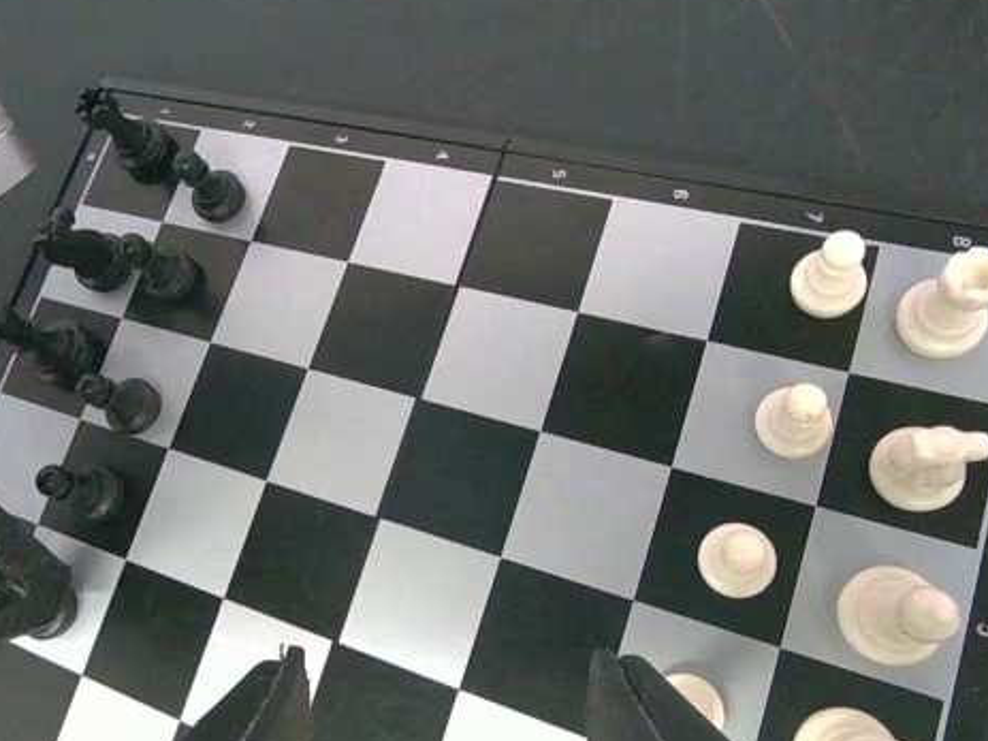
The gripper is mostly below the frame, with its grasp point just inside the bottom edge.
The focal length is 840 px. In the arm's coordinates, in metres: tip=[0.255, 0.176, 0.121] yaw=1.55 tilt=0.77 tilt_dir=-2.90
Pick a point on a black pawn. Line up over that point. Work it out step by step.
Black pawn: pixel (216, 193)
Going straight down, the gripper lands at: (552, 685)
Offset right in the picture: about -0.088 m
Offset up in the picture: about 0.131 m
Picture right, in the arm's axes = (cos(yaw), sin(yaw)) = (cos(1.55), sin(1.55)) = (0.021, 1.000)
Picture up, in the arm's axes = (-sin(yaw), cos(yaw)) = (-1.000, 0.021)
Move = offset right * picture right + offset up * picture up = -0.088 * (0.021, 1.000) + 0.131 * (-1.000, 0.021) = (-0.133, -0.085) m
Goal = tip + move = (0.255, 0.176) + (-0.133, -0.085) = (0.122, 0.091) m
Distance to move = sqrt((-0.133)^2 + (-0.085)^2) = 0.158 m
Already lined up (within 0.02 m)? 0.158 >= 0.02, so no
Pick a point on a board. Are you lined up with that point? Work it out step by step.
Board: pixel (468, 368)
Going straight down, the gripper lands at: (552, 685)
Offset right in the picture: about -0.018 m
Offset up in the picture: about 0.076 m
Picture right, in the arm's axes = (cos(yaw), sin(yaw)) = (cos(1.55), sin(1.55)) = (0.021, 1.000)
Picture up, in the arm's axes = (-sin(yaw), cos(yaw)) = (-1.000, 0.021)
Move = offset right * picture right + offset up * picture up = -0.018 * (0.021, 1.000) + 0.076 * (-1.000, 0.021) = (-0.076, -0.016) m
Goal = tip + move = (0.255, 0.176) + (-0.076, -0.016) = (0.179, 0.160) m
Distance to move = sqrt((-0.076)^2 + (-0.016)^2) = 0.078 m
Lined up (within 0.02 m)? 0.078 >= 0.02, so no
